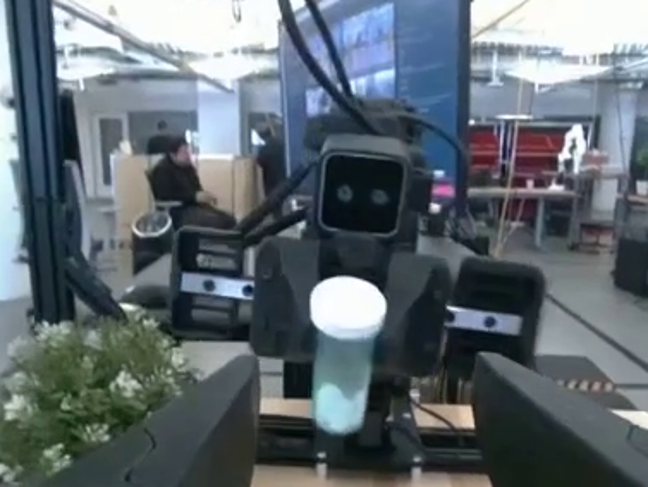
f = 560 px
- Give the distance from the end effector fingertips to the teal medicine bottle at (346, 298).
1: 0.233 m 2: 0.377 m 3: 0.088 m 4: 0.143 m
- 3
